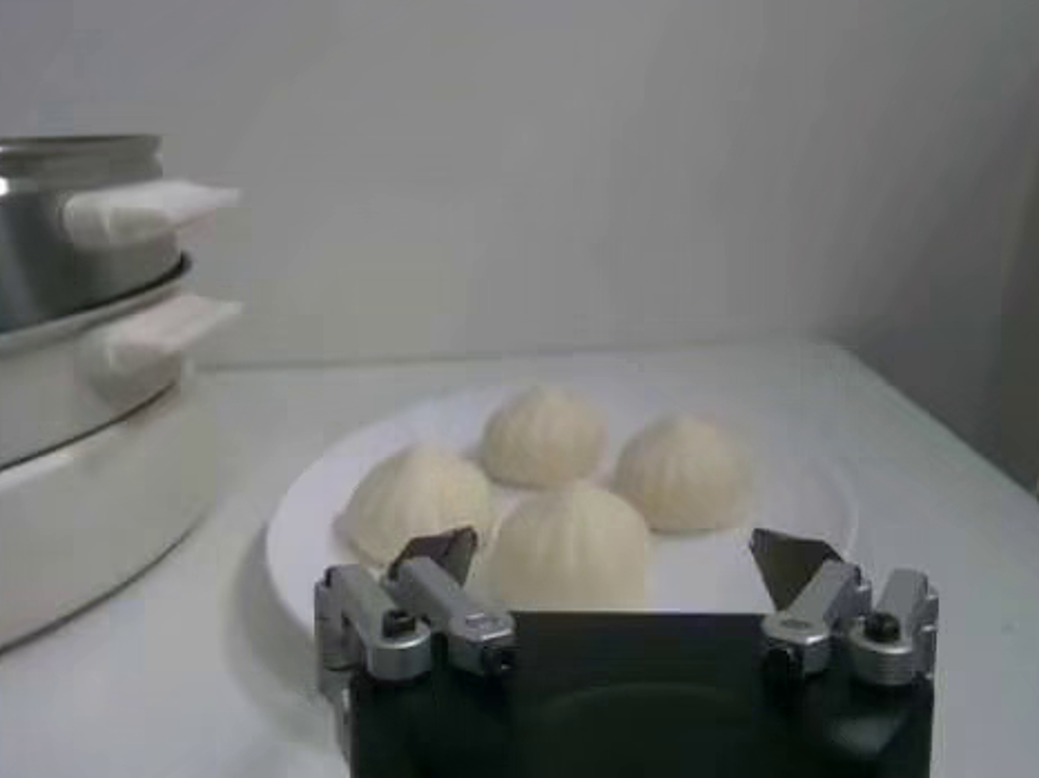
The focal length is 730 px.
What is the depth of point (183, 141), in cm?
61.4
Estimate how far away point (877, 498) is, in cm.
45.8
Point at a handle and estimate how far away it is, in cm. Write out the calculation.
Location: (123, 215)
Edges: (66, 225), (237, 198)
Size in pixels = √((237 − 66)² + (225 − 198)²) = 173 px
Physical size ≈ 8.1 cm
Distance from the camera = focal length × physical size ÷ size in pixels = 730 × 8.1 ÷ 173 = 34.2 cm
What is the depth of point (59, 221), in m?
0.316
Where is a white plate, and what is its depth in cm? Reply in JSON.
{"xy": [703, 569], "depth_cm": 38.2}
